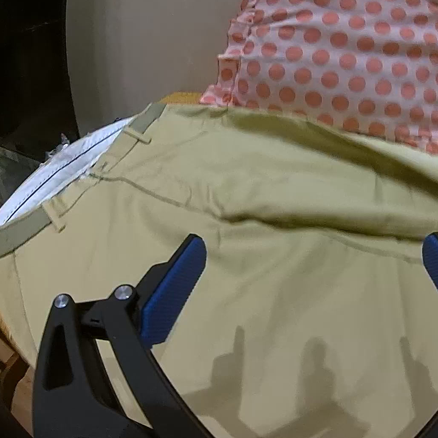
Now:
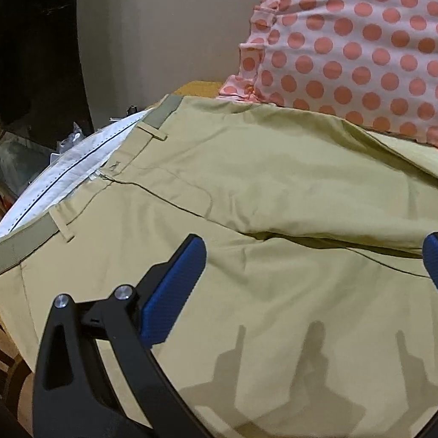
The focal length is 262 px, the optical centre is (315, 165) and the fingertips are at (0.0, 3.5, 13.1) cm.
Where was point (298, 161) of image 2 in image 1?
[271, 158]
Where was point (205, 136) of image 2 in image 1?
[186, 139]
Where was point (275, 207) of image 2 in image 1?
[248, 195]
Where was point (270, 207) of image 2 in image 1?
[243, 195]
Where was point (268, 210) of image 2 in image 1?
[242, 197]
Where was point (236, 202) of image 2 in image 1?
[213, 192]
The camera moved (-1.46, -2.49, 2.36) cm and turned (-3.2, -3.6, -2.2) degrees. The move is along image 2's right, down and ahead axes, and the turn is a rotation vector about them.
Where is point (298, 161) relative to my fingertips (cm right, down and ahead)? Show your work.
Same point in image 1: (271, 158)
Lens distortion: small
Corrected for the turn = (271, 158) rotated by (3.2, 3.6, 2.2) degrees = (288, 142)
Parallax in y = 142 - 161 = -19 px
Pixels from centre = 142 - 165 = -23 px
Depth = (focal length · move down - pixels from centre · move ahead) / parallax = (262 · (-2.49) - (-23) · 2.36) / (-19) = (-652.38 - (-54.28)) / (-19) = -598.1 / (-19) = 31.5 cm
Right of the camera = (x - centre x) · depth / focal length = (298 - 315) · 31.5 / 262 = -2.0 cm
Down from the camera = (y - centre y) · depth / focal length = (161 - 165) · 31.5 / 262 = -0.5 cm
From the fingertips = (right, down, depth) - fingertips = (-2.0, -0.5, 31.5) - (0.0, 3.5, 13.1) = (-2.0, -4.0, 18.4) cm
Between the fingers? no
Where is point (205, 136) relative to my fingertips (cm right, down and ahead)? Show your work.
Same point in image 1: (186, 139)
Lens distortion: too large to triangulate
Estimated depth ≈ 32.5 cm
Right of the camera ≈ -14.6 cm
Down from the camera ≈ -3.9 cm
From the fingertips = (right, down, depth) - fingertips = (-14.6, -3.9, 32.5) - (0.0, 3.5, 13.1) = (-14.6, -7.4, 19.4) cm
Between the fingers? no
